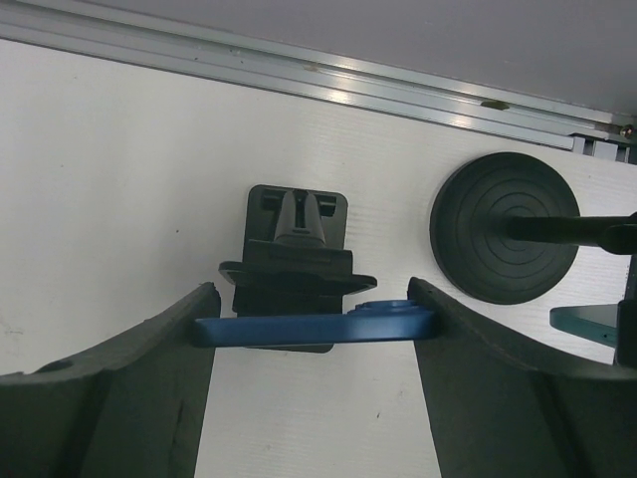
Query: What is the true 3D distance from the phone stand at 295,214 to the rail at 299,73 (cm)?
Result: 14.5 cm
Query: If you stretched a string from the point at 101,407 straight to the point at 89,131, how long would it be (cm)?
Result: 25.7 cm
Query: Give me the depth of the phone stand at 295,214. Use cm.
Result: 22.0 cm
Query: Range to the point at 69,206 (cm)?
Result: 26.7 cm
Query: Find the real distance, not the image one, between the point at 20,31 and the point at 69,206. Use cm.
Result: 14.0 cm
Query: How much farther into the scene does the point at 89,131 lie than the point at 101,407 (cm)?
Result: 20.0 cm
